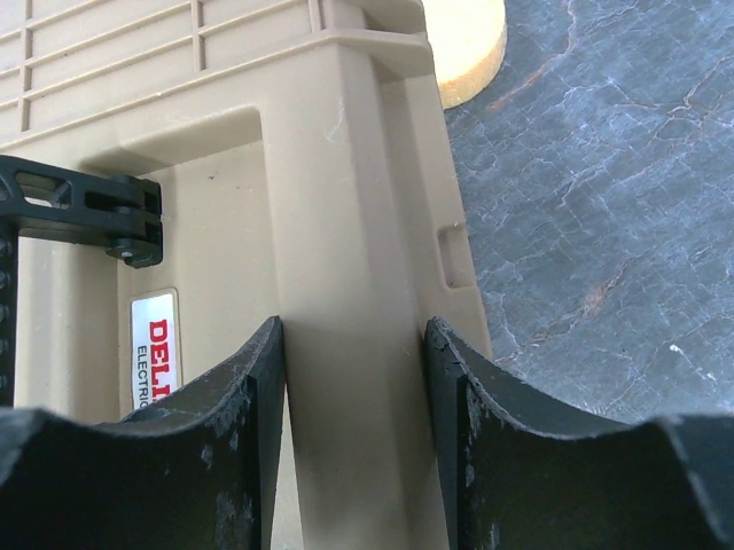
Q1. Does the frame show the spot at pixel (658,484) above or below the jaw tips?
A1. below

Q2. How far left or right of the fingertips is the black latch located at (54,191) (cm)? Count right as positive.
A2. -10.5

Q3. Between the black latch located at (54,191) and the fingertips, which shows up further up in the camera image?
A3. the black latch located at (54,191)

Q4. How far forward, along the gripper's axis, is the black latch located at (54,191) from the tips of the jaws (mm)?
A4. 40

